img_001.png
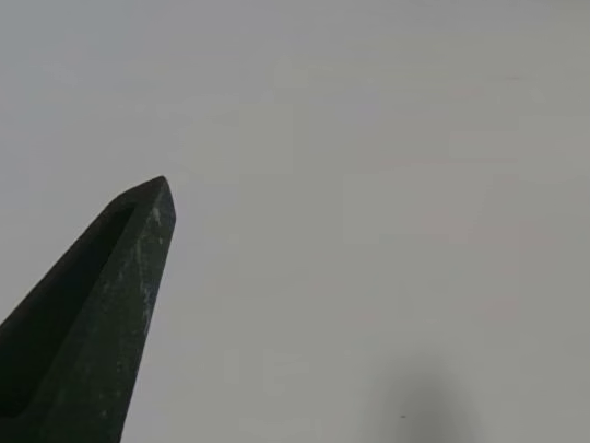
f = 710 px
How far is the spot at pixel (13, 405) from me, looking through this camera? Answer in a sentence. I'd estimate 7.9 centimetres.
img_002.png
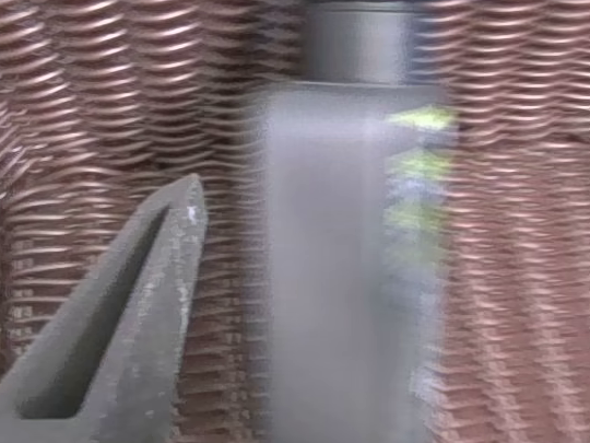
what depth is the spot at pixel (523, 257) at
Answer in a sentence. The camera is 25.3 centimetres from the spot at pixel (523, 257).
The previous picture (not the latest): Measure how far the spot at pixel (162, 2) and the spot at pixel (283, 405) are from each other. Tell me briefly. Somewhere around 24.9 centimetres.
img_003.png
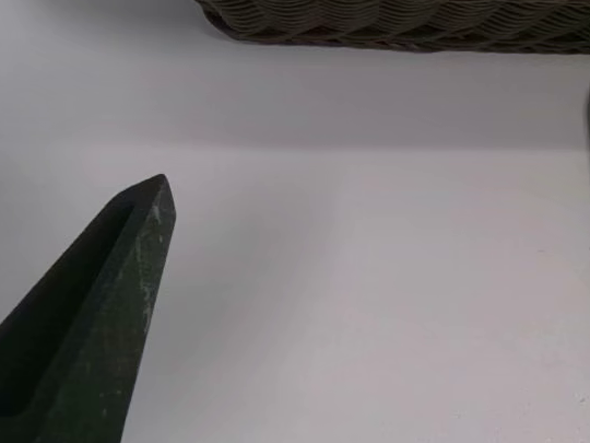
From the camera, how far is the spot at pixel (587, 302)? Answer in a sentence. The camera is 27.4 centimetres from the spot at pixel (587, 302).
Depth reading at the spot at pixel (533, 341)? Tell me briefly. Somewhere near 27.0 centimetres.
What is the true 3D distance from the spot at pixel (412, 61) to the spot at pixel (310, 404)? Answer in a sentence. That's roughly 15.4 centimetres.
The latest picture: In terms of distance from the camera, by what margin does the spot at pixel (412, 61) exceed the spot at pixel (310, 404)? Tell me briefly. Looks like 4.6 centimetres.
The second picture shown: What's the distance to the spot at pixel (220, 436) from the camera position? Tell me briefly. Approximately 22.7 centimetres.
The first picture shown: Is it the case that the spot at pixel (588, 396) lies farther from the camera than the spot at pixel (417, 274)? no
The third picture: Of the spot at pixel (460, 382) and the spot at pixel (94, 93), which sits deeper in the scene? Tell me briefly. the spot at pixel (94, 93)
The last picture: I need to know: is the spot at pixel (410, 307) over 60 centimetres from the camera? no
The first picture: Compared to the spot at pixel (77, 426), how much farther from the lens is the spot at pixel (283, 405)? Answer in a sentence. The spot at pixel (283, 405) is 11.6 centimetres farther back.
